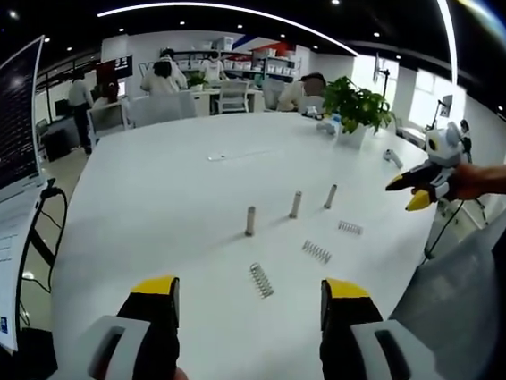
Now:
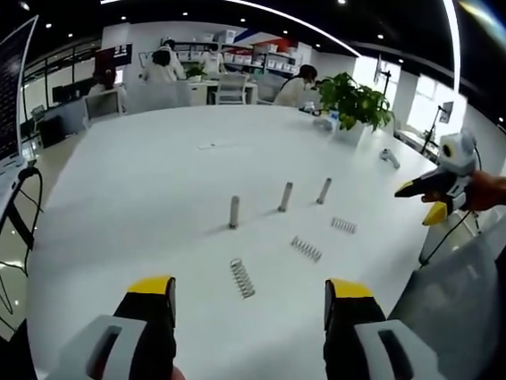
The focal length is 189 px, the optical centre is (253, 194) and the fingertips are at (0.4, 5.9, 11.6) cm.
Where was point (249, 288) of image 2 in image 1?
[268, 288]
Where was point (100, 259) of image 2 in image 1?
[120, 271]
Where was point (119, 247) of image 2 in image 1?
[138, 259]
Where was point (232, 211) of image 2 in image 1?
[249, 220]
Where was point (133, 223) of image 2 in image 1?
[151, 236]
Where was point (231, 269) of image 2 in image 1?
[250, 273]
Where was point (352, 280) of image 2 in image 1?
[349, 280]
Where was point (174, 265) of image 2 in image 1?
[191, 272]
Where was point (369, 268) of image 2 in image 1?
[374, 267]
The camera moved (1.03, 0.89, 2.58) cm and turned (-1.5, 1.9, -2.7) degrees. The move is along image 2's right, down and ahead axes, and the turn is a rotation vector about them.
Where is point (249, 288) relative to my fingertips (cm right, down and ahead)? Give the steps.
Match in image 1: (268, 288)
Lens distortion: small
Corrected for the turn = (268, 288) rotated by (1.5, -1.9, 2.7) degrees = (257, 282)
Disparity in x = 257 - 249 = 8 px, too small to triangulate
Depth by eye ≈ 22.0 cm
Right of the camera ≈ -0.5 cm
Down from the camera ≈ 12.0 cm
From the fingertips = (right, down, depth) - fingertips = (-0.5, 12.0, 22.0) - (0.4, 5.9, 11.6) = (-0.9, 6.1, 10.4) cm
Between the fingers? no
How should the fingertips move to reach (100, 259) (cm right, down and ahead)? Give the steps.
Match in image 1: (120, 271)
Lens distortion: too large to triangulate
Depth by eye ≈ 20.0 cm
Right of the camera ≈ -22.8 cm
Down from the camera ≈ 9.8 cm
From the fingertips = (right, down, depth) - fingertips = (-22.8, 9.8, 20.0) - (0.4, 5.9, 11.6) = (-23.2, 3.9, 8.4) cm
Between the fingers? no
